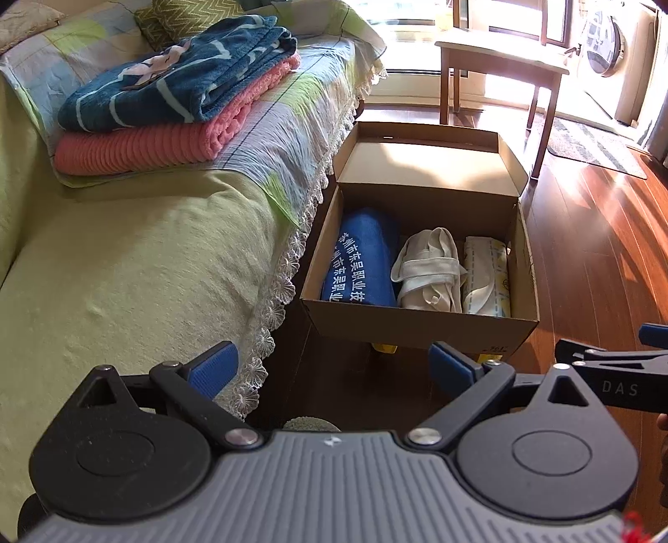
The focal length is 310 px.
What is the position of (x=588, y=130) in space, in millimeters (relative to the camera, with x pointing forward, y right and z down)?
(1037, 1228, -697)

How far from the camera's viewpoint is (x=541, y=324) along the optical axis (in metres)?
0.599

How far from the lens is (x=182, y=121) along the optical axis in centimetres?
36.2

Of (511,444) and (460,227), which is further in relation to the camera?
(460,227)

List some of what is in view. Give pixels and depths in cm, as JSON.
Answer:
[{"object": "open cardboard box", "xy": [417, 323], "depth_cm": 39.1}, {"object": "wooden table", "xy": [496, 67], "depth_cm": 65.2}, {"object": "green cover", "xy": [125, 272], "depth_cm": 31.3}]

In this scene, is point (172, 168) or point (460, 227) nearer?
point (172, 168)

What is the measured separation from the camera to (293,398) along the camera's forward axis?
598 mm

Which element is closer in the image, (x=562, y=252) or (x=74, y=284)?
(x=74, y=284)

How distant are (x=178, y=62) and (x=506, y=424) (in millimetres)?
626

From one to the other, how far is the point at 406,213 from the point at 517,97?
121.2 cm

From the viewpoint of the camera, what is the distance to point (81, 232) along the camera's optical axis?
39.2cm

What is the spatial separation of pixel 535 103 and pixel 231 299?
1291 millimetres

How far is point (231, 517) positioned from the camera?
0.127ft

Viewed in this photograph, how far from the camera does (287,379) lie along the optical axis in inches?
24.48

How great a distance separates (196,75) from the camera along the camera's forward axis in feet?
1.130

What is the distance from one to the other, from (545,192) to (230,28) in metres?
0.982

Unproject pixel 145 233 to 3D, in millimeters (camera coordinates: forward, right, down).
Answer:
(351, -247, -52)

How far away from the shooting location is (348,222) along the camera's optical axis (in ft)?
1.632
